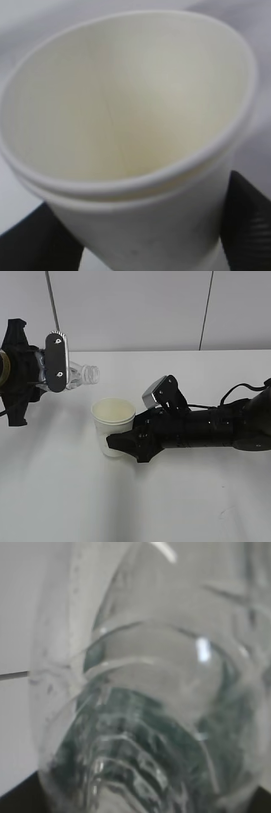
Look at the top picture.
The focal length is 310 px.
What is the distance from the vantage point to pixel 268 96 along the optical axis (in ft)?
0.689

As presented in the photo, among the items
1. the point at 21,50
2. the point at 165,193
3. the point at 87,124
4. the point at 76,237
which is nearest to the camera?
the point at 165,193

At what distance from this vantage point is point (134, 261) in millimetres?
96

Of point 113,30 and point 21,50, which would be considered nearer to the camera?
point 113,30

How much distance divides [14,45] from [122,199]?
1.204ft

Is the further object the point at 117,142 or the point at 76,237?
the point at 117,142

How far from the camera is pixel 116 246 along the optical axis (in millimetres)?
87

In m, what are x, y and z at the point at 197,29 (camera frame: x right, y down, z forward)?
(0.019, -0.033, 0.096)

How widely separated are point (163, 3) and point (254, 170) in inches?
10.51

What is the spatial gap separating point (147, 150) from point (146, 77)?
43 millimetres

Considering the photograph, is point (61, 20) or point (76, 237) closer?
point (76, 237)

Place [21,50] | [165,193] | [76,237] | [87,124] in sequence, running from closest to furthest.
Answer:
[165,193] < [76,237] < [87,124] < [21,50]

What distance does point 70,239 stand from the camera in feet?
0.314

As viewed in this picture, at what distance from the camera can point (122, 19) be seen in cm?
10.6

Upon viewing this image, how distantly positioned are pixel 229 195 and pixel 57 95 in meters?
0.068

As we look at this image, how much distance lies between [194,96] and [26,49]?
304 millimetres

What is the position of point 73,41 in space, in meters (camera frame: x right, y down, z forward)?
(-0.021, -0.032, 0.107)

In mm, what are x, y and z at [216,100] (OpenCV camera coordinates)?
(28, -12, 104)

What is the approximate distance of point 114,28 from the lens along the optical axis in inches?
4.25

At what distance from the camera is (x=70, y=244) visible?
96mm

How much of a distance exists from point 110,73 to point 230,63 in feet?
0.157

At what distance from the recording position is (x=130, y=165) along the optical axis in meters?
0.156

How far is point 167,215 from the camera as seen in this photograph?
75 mm
